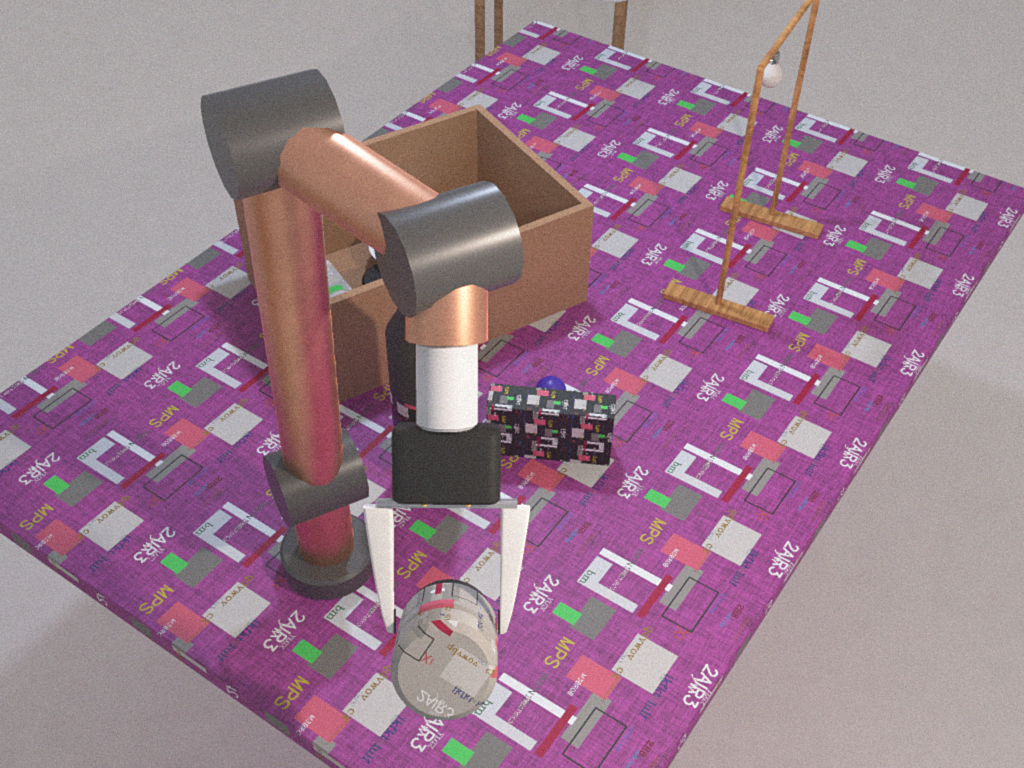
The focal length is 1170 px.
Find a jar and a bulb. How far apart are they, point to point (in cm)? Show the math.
Jar: at (446, 651), depth ~ 88.8 cm
Bulb: at (773, 73), depth ~ 147.3 cm
Difference across the image ~ 70.6 cm
Depth difference = 147.3 - 88.8 = 58.5 cm
Distance = sqrt(difference across the image**2 + depth difference**2) = sqrt(70.6**2 + 58.5**2) = 91.7 cm
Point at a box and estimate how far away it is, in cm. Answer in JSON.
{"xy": [553, 423], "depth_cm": 143.1}
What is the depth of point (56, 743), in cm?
204.1
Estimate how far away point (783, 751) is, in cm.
204.8
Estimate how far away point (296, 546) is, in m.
1.33
